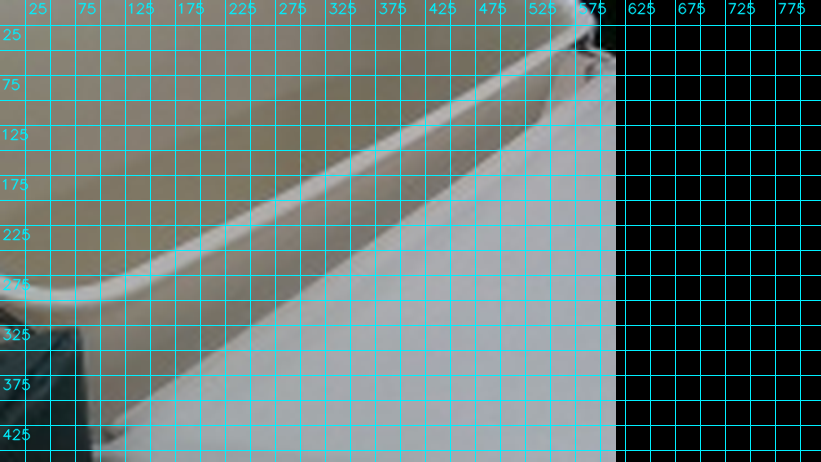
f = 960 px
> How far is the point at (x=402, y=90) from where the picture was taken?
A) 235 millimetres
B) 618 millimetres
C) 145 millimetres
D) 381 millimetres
A
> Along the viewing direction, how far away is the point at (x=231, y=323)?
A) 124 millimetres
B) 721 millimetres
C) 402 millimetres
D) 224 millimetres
A
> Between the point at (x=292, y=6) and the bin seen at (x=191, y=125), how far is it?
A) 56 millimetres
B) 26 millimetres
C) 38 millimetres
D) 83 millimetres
C
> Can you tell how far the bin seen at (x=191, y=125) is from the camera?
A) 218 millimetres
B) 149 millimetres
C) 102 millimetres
A
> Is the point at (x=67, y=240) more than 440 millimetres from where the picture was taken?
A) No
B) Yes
A
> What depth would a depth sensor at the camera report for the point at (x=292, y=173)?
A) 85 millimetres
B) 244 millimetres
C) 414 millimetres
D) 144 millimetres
B
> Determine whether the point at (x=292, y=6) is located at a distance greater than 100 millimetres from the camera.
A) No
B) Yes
B
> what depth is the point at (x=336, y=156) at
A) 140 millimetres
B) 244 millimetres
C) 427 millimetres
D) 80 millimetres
B
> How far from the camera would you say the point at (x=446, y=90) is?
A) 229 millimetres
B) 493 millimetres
A
